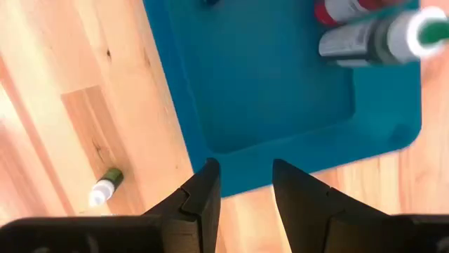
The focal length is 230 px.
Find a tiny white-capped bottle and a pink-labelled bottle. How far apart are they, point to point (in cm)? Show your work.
Tiny white-capped bottle: at (105, 187), depth ≈ 20.6 cm
Pink-labelled bottle: at (335, 11), depth ≈ 18.3 cm
Offset across the image ≈ 24.7 cm
Depth offset = 20.6 - 18.3 = 2.3 cm
Distance = sqrt(offset across the image^2 + depth offset^2) = sqrt(24.7^2 + 2.3^2) = 24.8 cm
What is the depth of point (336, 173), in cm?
26.4
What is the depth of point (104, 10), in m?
0.20
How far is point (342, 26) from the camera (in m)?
0.20
